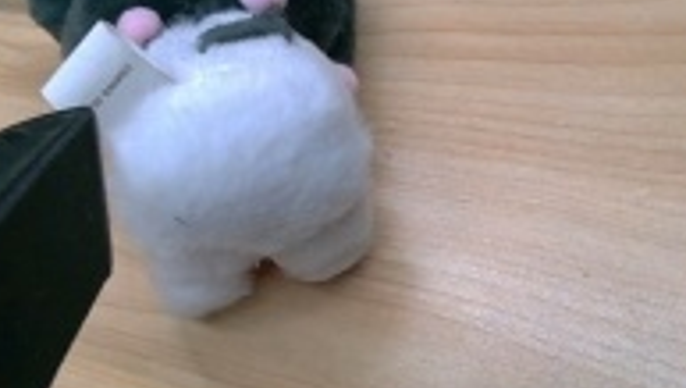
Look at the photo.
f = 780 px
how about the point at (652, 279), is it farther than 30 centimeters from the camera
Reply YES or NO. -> NO.
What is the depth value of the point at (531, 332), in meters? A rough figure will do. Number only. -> 0.15
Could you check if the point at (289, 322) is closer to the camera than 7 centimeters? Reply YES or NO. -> NO.
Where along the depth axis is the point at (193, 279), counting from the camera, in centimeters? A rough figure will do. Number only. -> 15
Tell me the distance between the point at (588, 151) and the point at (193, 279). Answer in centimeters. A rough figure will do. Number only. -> 9
